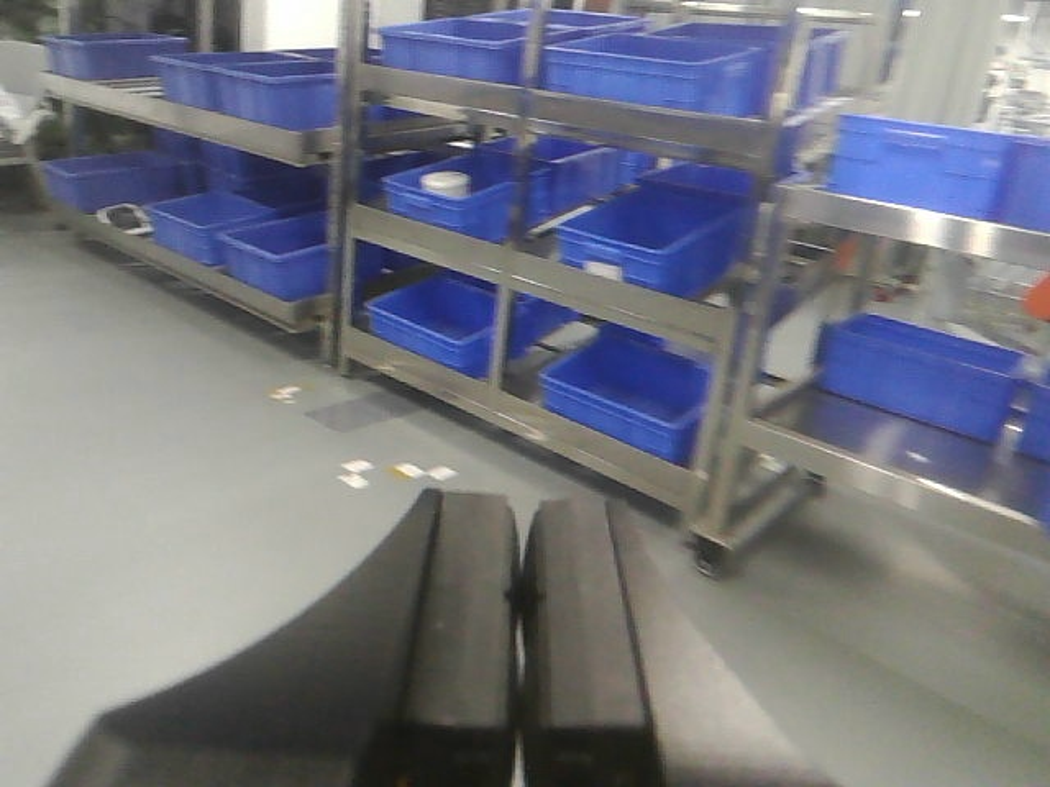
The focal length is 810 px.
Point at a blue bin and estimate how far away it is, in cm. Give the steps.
Pixel: (945, 381)
Edges: (905, 415), (929, 330)
Size in the image = √((929 - 905)² + (415 - 330)²) = 88 px
Actual size ≈ 22.3 cm
Depth = focal length · actual size / size in the image = 810 · 22.3 / 88 = 205.3 cm
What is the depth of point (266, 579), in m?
1.608
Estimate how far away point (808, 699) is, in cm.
150.5
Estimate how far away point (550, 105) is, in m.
1.965
